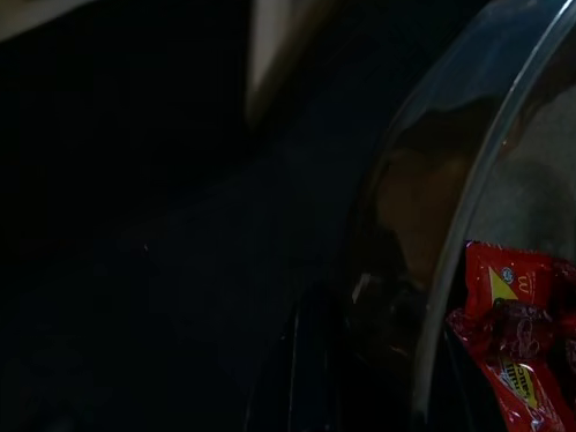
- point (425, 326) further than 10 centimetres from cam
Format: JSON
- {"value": false}
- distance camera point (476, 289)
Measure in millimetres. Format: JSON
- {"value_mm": 134}
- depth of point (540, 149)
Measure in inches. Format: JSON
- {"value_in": 5.3}
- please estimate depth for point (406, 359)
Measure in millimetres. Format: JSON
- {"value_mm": 68}
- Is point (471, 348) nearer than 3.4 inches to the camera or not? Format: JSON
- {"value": false}
